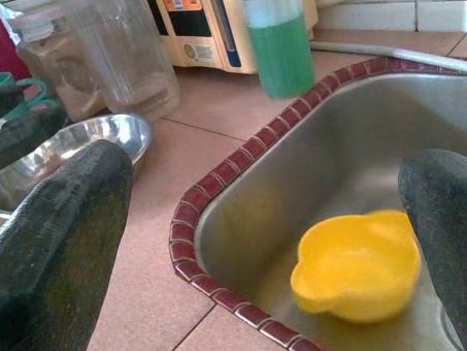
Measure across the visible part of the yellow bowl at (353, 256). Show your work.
Physical size ≈ 10.3 cm
Edges: (348, 215), (362, 323)
Size in pixels = √((362 − 348)² + (323 − 215)²) = 109 px
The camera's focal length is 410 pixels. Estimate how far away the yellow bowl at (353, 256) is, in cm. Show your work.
Depth = focal length × physical size / size in pixels = 410 × 10.3 / 109 = 38.7 cm
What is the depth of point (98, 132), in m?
0.438
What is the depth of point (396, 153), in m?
0.479
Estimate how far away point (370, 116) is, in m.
0.467
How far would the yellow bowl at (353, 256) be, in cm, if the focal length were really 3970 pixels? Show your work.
Depth = focal length × physical size / size in pixels = 3970 × 10.3 / 109 = 375.1 cm
